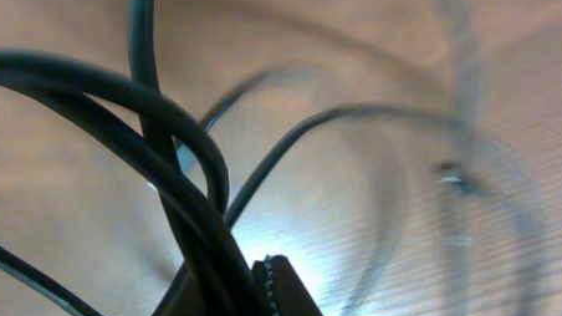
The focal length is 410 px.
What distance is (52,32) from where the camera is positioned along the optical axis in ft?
0.769

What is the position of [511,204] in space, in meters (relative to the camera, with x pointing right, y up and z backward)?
(0.158, -0.032, -0.294)

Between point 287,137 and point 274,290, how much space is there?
7.46 inches

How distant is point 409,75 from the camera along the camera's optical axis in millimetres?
275

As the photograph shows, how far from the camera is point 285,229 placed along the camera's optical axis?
26.8 cm

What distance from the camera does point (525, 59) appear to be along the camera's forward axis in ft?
0.947

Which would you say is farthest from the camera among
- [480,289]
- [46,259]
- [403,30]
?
[480,289]

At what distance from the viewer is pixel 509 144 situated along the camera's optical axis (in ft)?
0.954

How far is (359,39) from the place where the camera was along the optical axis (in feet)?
0.879

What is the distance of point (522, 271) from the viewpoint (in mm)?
299

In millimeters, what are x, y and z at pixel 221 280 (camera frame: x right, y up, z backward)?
(-12, -24, -80)

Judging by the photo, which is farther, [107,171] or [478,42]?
[478,42]

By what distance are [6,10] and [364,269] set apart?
11.12 inches

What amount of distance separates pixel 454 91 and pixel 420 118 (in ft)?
0.099

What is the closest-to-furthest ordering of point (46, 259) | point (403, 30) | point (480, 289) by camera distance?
point (46, 259) < point (403, 30) < point (480, 289)

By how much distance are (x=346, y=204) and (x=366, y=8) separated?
5.13 inches

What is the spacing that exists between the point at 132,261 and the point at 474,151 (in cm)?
23.9

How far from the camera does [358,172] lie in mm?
274

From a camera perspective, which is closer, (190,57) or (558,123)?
(190,57)

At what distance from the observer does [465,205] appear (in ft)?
0.946

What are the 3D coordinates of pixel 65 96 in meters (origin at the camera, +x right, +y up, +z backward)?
(-0.042, 0.012, -0.075)

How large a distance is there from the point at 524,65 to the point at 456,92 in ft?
0.173
